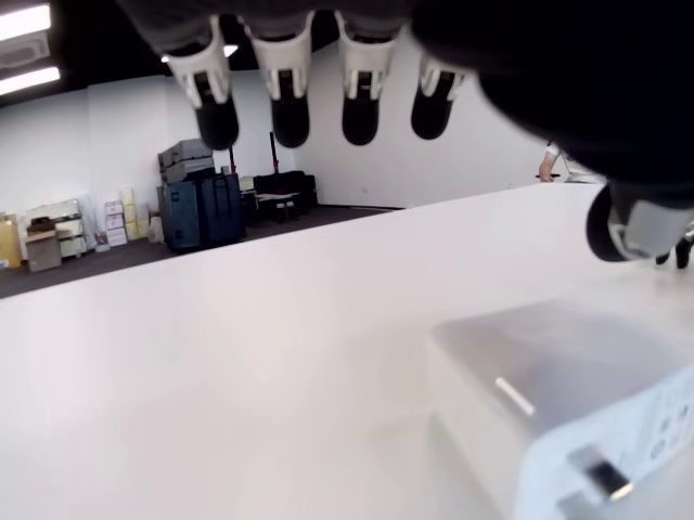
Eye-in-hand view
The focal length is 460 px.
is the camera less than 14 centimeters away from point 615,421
yes

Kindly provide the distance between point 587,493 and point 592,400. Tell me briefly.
Straight-line distance, point 587,493 to point 592,400: 21 millimeters.

